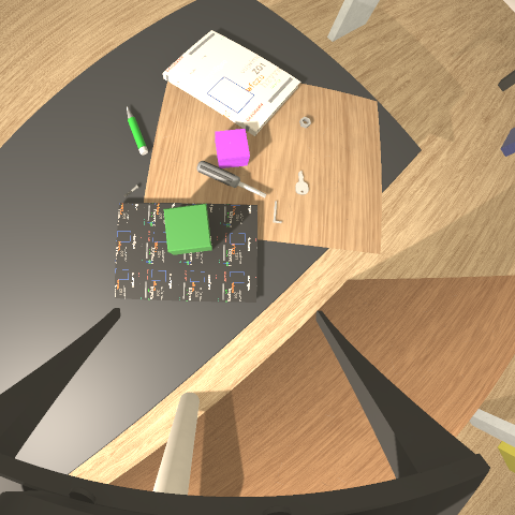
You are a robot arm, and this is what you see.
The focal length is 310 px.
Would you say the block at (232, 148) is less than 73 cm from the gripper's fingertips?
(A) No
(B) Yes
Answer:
B
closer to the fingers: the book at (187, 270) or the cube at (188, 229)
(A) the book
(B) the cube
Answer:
B
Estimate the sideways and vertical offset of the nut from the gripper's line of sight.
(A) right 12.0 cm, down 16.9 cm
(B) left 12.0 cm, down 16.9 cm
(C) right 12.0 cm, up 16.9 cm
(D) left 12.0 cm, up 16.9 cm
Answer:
C
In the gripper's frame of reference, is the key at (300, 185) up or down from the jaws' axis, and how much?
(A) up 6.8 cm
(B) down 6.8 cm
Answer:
A
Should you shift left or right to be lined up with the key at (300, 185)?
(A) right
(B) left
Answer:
A
